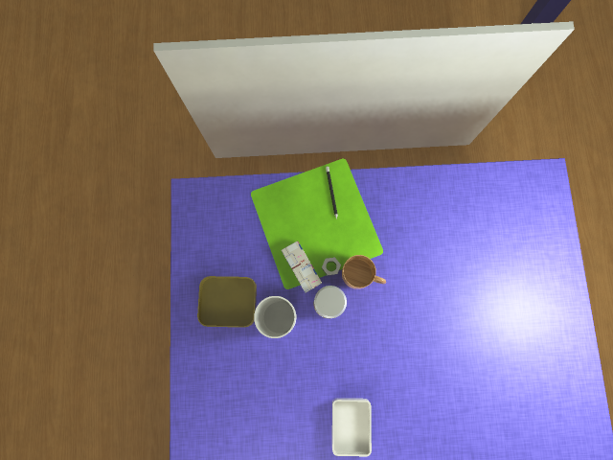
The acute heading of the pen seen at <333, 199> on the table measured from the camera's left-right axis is 80°.
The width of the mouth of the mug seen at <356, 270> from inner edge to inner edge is 0.070 meters.
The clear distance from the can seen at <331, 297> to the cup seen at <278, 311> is 0.041 meters.
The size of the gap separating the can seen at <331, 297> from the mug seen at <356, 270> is 0.027 meters.
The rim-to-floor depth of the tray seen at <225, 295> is 0.020 meters.
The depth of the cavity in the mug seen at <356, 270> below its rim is 0.055 meters.
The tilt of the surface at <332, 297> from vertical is 90°.
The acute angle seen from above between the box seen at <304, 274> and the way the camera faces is 28°.
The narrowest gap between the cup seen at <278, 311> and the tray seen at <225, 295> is 0.015 meters.
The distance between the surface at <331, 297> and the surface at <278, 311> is 0.169 meters.
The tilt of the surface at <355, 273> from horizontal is 0°.
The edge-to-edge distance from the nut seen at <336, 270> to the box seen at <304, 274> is 0.017 meters.
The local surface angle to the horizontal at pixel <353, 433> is 0°.
